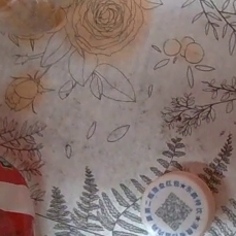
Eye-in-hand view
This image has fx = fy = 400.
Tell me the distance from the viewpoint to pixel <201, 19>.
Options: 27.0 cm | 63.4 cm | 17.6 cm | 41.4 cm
17.6 cm
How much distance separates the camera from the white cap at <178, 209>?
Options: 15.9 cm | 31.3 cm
15.9 cm
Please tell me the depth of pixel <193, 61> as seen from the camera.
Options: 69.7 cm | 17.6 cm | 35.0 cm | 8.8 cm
17.6 cm
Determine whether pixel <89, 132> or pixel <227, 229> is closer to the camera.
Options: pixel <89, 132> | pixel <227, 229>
pixel <227, 229>
